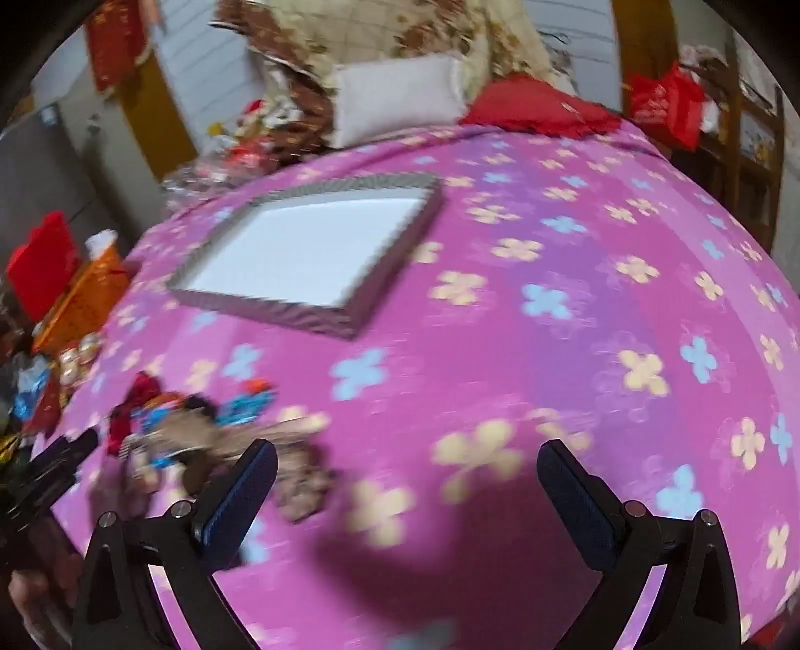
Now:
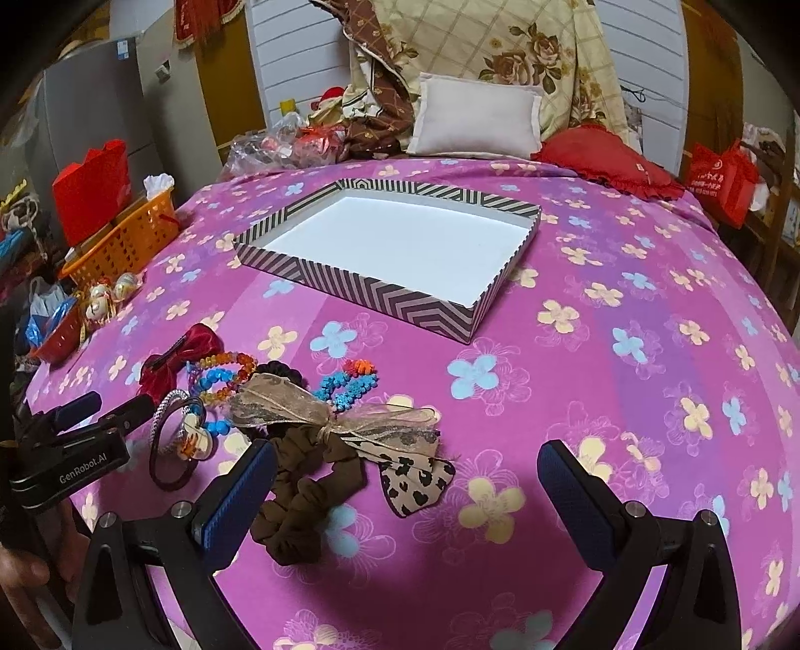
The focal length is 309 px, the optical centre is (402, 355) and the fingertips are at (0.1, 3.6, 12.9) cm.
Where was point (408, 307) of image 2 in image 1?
[291, 318]
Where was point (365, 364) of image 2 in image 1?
[258, 382]
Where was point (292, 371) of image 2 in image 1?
[205, 401]
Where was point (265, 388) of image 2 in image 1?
[177, 423]
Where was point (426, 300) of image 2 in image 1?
[299, 308]
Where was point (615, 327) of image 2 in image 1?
[529, 284]
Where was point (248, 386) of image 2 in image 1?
[164, 424]
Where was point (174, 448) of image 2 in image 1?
[135, 485]
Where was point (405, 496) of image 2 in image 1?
[290, 504]
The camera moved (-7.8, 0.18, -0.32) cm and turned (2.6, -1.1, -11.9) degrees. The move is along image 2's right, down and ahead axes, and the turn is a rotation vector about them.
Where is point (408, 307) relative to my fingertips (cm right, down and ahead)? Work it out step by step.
Match in image 1: (291, 318)
Lens distortion: small
Corrected for the turn = (291, 318) rotated by (-2.6, 1.1, 11.9) degrees = (307, 311)
Disparity in x = 307 - 408 = -101 px
Pixels from centre = 307 - 402 = -95 px
Depth = (focal length * move right - pixels from centre * move ahead) / disparity = (309 * (-7.8) - (-95) * (-0.32)) / (-101) = (-2410.2 - 30.4) / (-101) = -2440.6 / (-101) = 24.2 cm
Right of the camera = (x - centre x) * depth / focal length = (408 - 402) * 24.2 / 309 = 0.5 cm
Down from the camera = (y - centre y) * depth / focal length = (307 - 355) * 24.2 / 309 = -3.8 cm
From the fingertips = (right, down, depth) - fingertips = (0.5, -3.8, 24.2) - (0.1, 3.6, 12.9) = (0.4, -7.4, 11.3) cm
Is that point where the fingertips would close? no
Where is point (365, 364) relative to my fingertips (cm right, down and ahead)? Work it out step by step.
Match in image 1: (258, 382)
Lens distortion: too large to triangulate
Depth by eye ~ 21.6 cm
Right of the camera = (x - centre x) * depth / focal length = (365 - 402) * 21.6 / 309 = -2.6 cm
Down from the camera = (y - centre y) * depth / focal length = (364 - 355) * 21.6 / 309 = 0.6 cm
From the fingertips = (right, down, depth) - fingertips = (-2.6, 0.6, 21.6) - (0.1, 3.6, 12.9) = (-2.7, -3.0, 8.7) cm
Is that point where the fingertips would close? no
